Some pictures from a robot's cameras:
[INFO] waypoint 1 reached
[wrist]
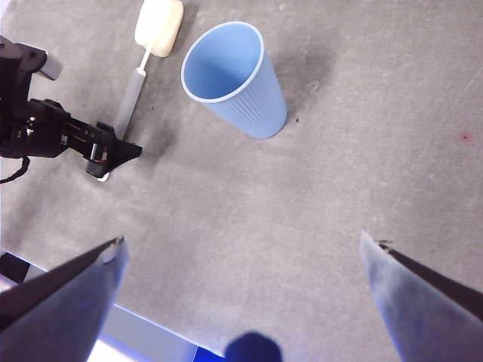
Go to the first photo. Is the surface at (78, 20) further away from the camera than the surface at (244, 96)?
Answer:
yes
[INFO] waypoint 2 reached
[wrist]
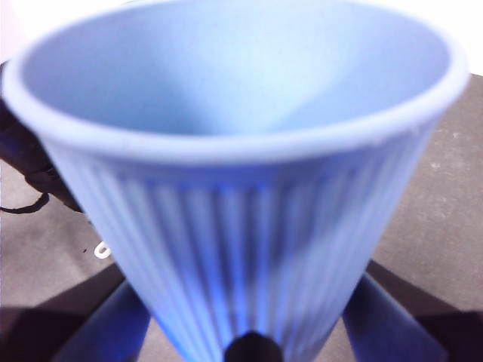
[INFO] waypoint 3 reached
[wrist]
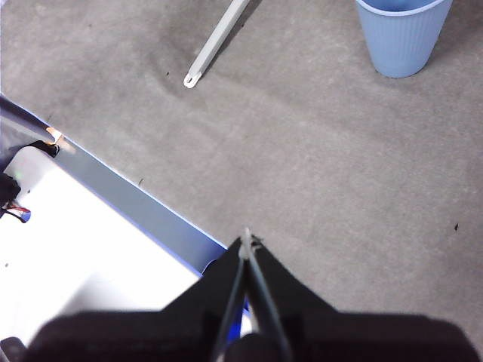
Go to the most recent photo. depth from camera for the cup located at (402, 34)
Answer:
282mm
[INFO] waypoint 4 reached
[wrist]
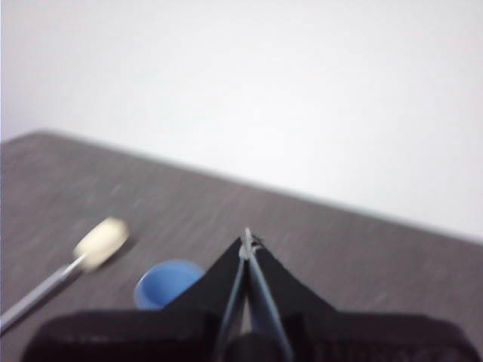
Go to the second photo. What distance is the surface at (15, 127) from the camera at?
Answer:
261mm
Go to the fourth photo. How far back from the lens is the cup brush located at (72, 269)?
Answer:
546mm
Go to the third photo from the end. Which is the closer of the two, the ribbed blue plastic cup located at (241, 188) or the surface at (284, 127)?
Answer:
the ribbed blue plastic cup located at (241, 188)
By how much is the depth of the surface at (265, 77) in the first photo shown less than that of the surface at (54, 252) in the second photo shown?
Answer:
129mm
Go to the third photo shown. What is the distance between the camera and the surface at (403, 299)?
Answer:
298mm
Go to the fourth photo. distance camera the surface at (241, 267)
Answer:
108mm
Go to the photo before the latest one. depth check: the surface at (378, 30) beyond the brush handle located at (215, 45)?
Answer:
no
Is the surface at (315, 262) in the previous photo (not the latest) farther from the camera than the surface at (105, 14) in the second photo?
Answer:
yes
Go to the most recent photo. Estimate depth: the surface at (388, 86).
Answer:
673mm
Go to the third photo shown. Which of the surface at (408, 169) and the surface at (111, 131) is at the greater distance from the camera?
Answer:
the surface at (111, 131)
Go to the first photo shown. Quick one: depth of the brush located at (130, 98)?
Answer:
491mm
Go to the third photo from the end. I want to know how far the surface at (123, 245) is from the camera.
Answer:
62mm
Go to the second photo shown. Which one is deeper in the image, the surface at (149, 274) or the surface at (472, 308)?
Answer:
the surface at (472, 308)
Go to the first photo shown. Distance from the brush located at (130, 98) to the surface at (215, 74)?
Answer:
196mm
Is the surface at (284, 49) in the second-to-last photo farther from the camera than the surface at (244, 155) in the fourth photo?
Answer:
no
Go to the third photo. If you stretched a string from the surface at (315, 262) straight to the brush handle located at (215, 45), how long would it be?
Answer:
300mm
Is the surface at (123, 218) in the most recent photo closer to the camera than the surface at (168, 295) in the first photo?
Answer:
no
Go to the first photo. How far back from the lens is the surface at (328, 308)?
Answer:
81mm
